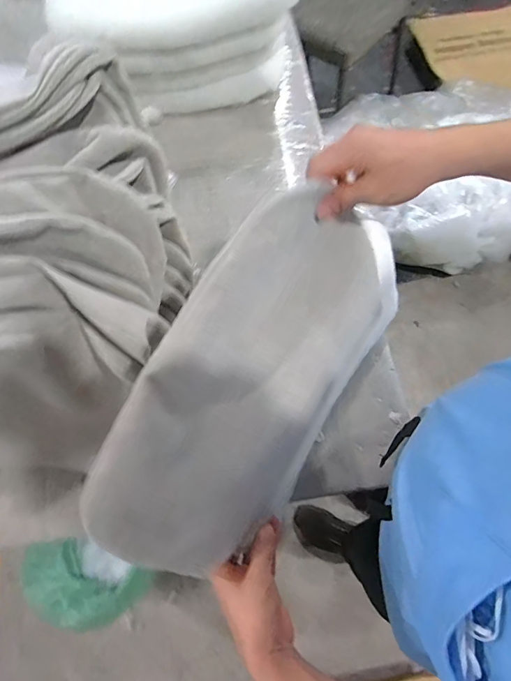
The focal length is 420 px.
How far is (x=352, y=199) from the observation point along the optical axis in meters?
0.422

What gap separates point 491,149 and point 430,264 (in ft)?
3.927

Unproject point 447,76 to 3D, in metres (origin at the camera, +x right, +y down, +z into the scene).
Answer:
(0.903, -1.241, 1.955)

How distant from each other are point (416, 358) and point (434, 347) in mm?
88

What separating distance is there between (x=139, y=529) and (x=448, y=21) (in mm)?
2426

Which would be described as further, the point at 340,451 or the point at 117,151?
the point at 340,451

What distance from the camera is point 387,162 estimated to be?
1.305 ft

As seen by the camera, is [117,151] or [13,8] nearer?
[117,151]

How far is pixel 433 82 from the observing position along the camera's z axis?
2.010 meters

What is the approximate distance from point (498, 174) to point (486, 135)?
0.049m

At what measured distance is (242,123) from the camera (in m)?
0.922

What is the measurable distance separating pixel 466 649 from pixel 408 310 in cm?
141.7

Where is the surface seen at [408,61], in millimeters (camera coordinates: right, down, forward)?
(740, -1351, 2011)

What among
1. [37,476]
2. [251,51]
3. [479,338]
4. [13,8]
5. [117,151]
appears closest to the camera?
[117,151]

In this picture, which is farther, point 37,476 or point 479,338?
point 479,338

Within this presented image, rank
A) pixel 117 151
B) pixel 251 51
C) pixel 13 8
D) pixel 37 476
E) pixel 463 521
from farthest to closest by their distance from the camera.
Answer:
pixel 13 8 > pixel 251 51 > pixel 37 476 > pixel 117 151 > pixel 463 521

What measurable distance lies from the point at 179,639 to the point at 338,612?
18.03 inches

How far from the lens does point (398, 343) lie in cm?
148.4

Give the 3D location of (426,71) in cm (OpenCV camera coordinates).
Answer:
(82.3, -129.7, 200.7)

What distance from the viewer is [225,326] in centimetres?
40.3

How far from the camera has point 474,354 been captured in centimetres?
147.1

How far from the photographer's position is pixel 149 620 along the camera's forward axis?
118.9 centimetres

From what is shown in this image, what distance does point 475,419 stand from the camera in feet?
1.062
